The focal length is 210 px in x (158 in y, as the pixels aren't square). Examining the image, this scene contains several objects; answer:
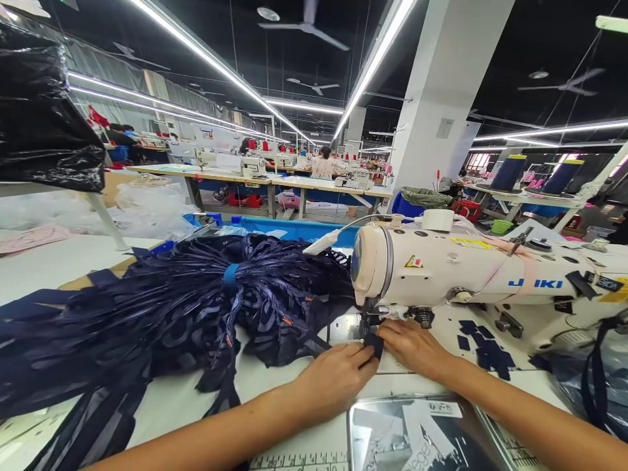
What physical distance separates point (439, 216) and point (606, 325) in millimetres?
317

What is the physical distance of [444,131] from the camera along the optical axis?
214.5 cm

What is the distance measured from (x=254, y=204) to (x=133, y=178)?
279.0 centimetres

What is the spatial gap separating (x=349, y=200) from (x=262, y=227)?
1570 mm

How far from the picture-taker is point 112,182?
889mm

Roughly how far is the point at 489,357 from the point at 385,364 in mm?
177

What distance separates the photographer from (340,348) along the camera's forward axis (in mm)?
280

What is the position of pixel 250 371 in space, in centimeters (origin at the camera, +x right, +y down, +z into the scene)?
(-8.1, 24.1, 29.7)

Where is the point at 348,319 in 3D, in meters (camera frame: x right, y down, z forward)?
(0.065, 0.203, 0.374)

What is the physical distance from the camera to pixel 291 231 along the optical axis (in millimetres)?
897

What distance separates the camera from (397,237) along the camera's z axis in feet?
0.743

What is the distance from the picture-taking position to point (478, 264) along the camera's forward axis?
200 mm

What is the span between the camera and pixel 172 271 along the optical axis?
0.366 m

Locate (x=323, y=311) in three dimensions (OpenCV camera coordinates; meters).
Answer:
(0.021, 0.183, 0.381)

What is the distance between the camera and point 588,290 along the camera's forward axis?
0.191 metres

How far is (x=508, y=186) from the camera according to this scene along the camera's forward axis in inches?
17.59

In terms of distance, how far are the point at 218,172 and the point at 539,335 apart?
2.407 metres
